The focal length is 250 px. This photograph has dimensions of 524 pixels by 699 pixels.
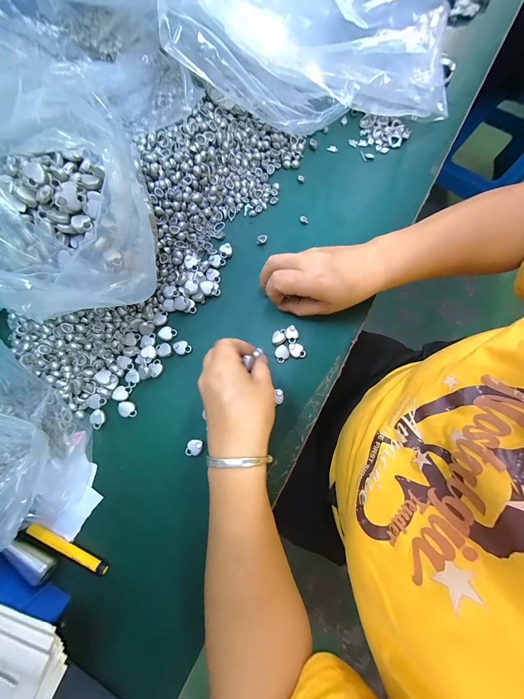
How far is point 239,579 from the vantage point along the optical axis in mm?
177

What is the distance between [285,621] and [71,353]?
0.318 meters

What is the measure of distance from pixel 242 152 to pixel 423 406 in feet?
1.214

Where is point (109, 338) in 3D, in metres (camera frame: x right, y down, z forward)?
(-0.178, -0.013, 0.293)

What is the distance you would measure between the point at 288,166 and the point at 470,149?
1.236 metres

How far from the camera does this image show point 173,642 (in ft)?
0.772

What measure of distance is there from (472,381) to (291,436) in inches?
6.71

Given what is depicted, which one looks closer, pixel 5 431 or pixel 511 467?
pixel 511 467

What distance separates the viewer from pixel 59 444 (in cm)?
27.4

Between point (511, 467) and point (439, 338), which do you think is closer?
point (511, 467)

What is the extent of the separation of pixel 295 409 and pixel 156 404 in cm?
15.6

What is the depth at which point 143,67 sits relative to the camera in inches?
11.95

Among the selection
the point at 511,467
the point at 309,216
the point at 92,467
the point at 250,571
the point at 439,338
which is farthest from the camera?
the point at 439,338

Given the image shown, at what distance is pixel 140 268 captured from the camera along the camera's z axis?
0.252 meters

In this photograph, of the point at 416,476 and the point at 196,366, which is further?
the point at 196,366

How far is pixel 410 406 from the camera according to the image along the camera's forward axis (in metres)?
0.225

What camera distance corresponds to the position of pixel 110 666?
0.244 m

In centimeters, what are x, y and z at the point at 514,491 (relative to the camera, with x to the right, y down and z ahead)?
(14.6, 8.2, 14.5)

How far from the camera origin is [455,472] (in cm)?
17.4

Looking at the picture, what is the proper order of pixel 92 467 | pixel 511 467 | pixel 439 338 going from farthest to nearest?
pixel 439 338, pixel 92 467, pixel 511 467

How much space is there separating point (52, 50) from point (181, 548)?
575 mm

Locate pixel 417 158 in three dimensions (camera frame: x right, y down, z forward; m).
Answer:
(0.207, -0.256, 0.333)

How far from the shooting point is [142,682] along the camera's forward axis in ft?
0.779
